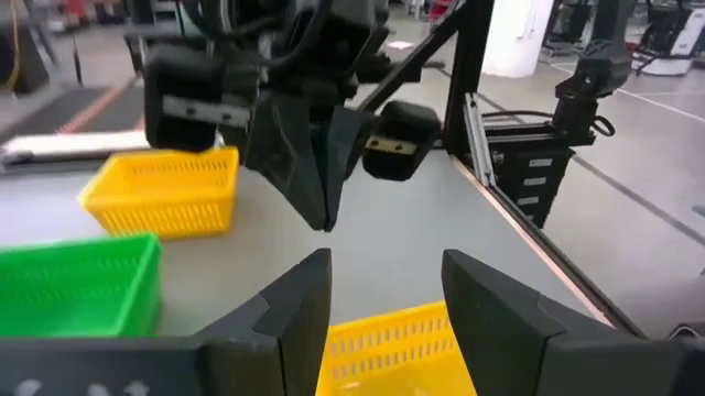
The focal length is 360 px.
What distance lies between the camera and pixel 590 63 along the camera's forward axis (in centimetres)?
58.2

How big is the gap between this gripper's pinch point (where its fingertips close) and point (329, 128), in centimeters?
12.7

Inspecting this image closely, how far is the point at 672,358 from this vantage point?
38mm

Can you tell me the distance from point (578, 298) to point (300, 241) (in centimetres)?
30.0

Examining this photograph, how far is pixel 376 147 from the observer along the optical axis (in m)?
0.26

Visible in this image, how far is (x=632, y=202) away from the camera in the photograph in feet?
6.68

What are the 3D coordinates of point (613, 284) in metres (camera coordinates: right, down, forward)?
(1.098, 0.354, 1.506)

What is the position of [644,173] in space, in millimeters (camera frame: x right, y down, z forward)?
(1915, -186, 2334)

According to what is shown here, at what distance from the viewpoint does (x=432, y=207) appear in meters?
0.48

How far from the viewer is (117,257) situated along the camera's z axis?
0.32 m

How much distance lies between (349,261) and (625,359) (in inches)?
14.02

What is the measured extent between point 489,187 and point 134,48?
2.868ft

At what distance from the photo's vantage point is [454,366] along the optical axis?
0.945 ft

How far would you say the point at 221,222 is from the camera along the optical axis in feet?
1.37

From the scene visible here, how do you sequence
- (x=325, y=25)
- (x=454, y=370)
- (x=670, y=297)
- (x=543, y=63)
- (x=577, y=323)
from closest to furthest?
1. (x=577, y=323)
2. (x=325, y=25)
3. (x=454, y=370)
4. (x=670, y=297)
5. (x=543, y=63)

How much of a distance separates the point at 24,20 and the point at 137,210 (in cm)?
438.2

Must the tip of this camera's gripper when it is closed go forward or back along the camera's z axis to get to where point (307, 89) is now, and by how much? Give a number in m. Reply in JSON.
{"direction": "forward", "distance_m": 0.110}

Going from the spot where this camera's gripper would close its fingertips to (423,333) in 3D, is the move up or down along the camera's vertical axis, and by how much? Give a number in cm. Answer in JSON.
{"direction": "down", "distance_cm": 8.3}

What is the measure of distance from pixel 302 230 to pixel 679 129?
12.703ft

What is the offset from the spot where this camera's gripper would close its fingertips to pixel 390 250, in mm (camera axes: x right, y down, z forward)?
(30, 37, 300)

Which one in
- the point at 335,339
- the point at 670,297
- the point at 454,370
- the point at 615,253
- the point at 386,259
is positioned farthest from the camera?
the point at 615,253

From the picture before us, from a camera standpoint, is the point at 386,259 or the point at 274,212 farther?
the point at 274,212

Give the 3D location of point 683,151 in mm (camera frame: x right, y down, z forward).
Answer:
(2440, -374, 2626)

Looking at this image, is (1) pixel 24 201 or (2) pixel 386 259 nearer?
(2) pixel 386 259

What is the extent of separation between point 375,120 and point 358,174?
0.32 meters

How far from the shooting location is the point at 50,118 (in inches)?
112.12

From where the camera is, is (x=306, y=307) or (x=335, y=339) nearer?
(x=306, y=307)
